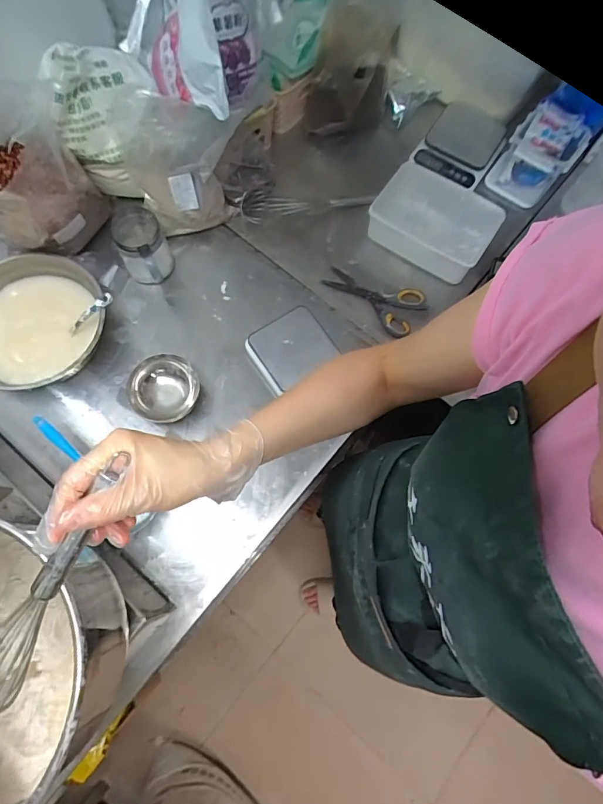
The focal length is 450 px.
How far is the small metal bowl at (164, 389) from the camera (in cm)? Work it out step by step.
Edges: (127, 389), (200, 389)
Physical span ~ 12.1 cm
Apparent span = 200 - 127 = 73 px
Distance from the camera = focal length * physical span / apparent span = 450 * 12.1 / 73 = 74.6 cm
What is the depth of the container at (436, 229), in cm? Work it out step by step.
Edges: (379, 193), (484, 252)
Physical span ~ 23.2 cm
Apparent span = sqrt((484 - 379)**2 + (252 - 193)**2) = 120 px
Distance from the camera = focal length * physical span / apparent span = 450 * 23.2 / 120 = 87.0 cm
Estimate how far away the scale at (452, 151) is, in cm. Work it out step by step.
Edges: (479, 111), (441, 176)
Physical span ~ 15.7 cm
Apparent span = sqrt((479 - 441)**2 + (176 - 111)**2) = 75 px
Distance from the camera = focal length * physical span / apparent span = 450 * 15.7 / 75 = 94.2 cm
